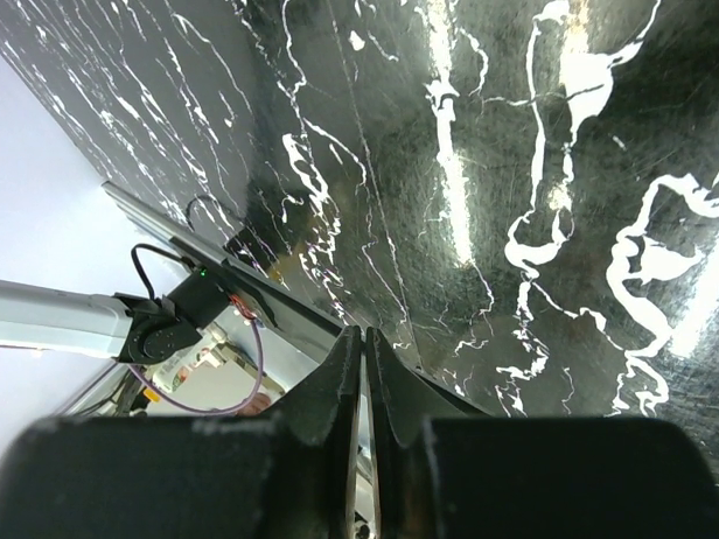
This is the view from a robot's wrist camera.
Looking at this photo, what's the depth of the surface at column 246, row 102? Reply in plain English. It's about 240 mm away.
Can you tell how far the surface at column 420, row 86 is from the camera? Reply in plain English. It's 155 mm away.
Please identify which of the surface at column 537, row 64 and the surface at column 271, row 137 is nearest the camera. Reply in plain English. The surface at column 537, row 64 is closer.
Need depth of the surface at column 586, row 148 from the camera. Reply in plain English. The camera is 130 mm from the surface at column 586, row 148.
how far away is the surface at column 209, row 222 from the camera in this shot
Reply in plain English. It's roughly 465 mm from the lens.
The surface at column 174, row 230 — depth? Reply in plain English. About 616 mm.
